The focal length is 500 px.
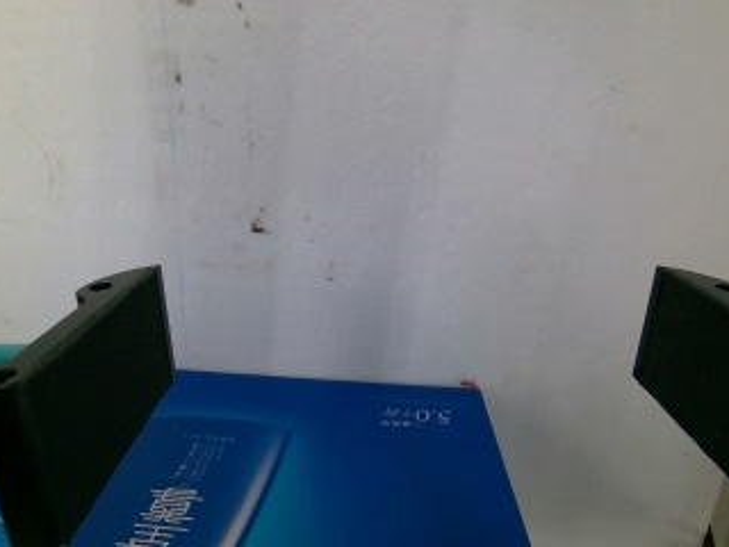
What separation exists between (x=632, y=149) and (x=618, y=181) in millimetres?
15

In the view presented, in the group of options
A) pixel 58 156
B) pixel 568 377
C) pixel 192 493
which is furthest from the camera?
pixel 568 377

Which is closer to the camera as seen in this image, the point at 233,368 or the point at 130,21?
the point at 130,21

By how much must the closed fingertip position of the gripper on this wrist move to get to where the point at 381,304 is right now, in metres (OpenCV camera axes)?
(0.000, 0.008, 0.142)

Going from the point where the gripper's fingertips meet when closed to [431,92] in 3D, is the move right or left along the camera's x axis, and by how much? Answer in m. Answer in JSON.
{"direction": "right", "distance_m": 0.022}

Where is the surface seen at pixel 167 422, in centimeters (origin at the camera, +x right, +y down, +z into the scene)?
(-8.9, 6.7, 22.1)

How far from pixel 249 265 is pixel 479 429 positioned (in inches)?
5.43

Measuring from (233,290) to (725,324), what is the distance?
0.218 m

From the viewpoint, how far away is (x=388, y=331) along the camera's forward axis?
26.1 cm

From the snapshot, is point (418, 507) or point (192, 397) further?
point (192, 397)

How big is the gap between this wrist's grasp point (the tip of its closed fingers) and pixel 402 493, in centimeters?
10.8

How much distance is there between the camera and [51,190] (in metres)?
0.244

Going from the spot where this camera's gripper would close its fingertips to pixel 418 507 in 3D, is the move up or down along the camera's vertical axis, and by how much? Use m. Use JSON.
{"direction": "down", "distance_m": 0.079}

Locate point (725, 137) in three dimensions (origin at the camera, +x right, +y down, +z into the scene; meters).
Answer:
(0.163, -0.061, 0.223)

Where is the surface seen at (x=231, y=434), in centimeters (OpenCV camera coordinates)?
(-5.9, 7.1, 21.7)

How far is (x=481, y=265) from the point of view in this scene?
24.7 cm

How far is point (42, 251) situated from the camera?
25.5cm

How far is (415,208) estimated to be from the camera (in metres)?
0.239

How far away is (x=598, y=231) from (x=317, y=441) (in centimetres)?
16.5

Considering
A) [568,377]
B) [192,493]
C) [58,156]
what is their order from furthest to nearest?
[568,377], [58,156], [192,493]

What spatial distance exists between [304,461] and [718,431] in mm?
156

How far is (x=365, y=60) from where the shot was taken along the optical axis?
219 millimetres

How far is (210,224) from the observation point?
24.6cm

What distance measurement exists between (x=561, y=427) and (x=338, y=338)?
0.134 metres

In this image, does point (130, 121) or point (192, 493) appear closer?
point (192, 493)

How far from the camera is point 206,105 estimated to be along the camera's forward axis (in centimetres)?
22.8

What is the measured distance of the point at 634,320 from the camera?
0.253m
